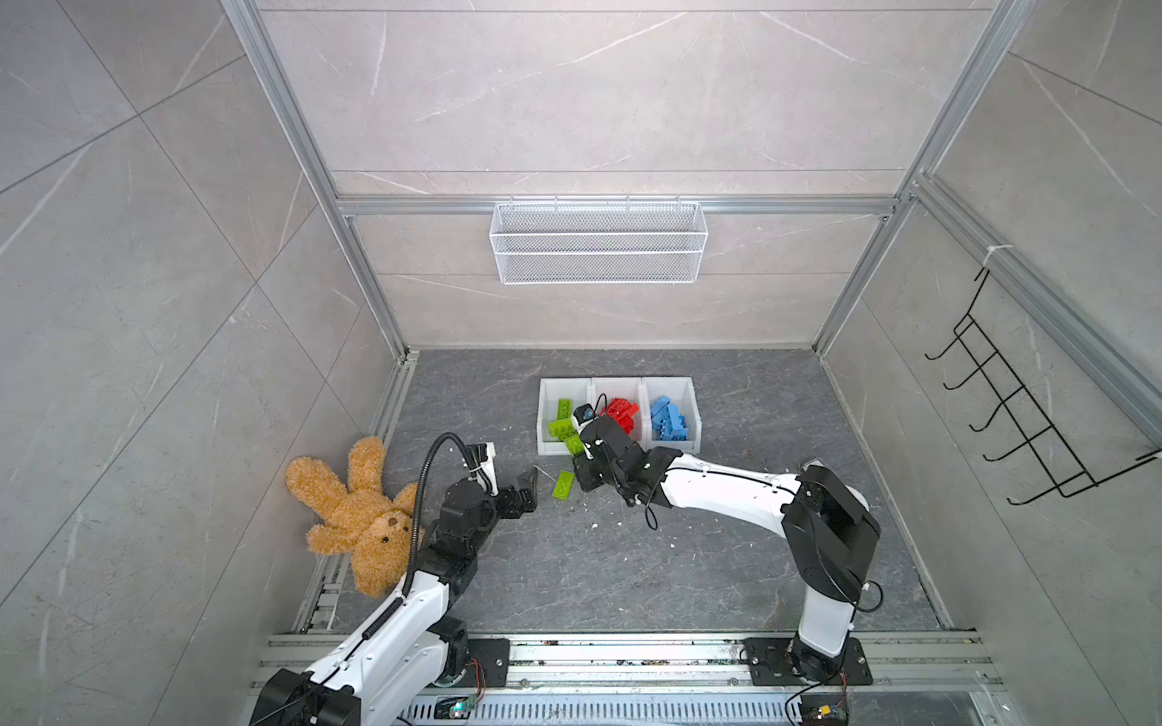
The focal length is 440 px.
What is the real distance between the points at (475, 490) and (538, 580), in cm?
29.1
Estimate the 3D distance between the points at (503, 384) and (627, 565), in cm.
55.1
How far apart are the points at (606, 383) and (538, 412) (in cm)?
18.1
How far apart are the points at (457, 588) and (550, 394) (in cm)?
54.6
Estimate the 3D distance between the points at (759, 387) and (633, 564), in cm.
57.7
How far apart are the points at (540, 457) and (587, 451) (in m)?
0.33
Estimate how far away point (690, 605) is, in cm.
81.2
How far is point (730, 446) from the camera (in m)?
1.04
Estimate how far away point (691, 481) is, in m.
0.59
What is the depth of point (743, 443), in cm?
104.0
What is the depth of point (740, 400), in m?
1.12
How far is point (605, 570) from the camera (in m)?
0.85
